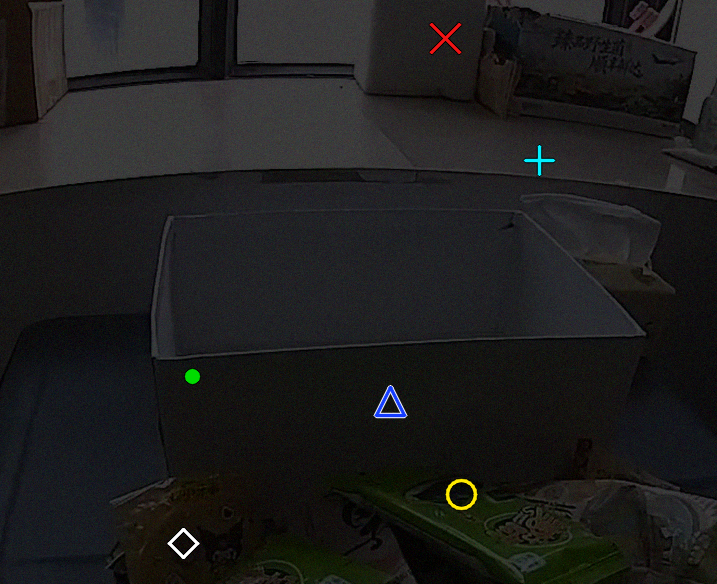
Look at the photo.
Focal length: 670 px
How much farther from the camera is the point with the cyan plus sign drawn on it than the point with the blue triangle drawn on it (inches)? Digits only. 13.4
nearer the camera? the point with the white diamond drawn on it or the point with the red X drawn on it point with the white diamond drawn on it
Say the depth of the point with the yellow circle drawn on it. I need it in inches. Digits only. 13.3
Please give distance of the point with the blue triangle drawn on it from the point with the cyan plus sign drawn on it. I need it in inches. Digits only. 17.1
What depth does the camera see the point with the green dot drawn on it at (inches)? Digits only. 13.0
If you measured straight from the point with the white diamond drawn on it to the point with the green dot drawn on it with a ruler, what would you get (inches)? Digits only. 3.3
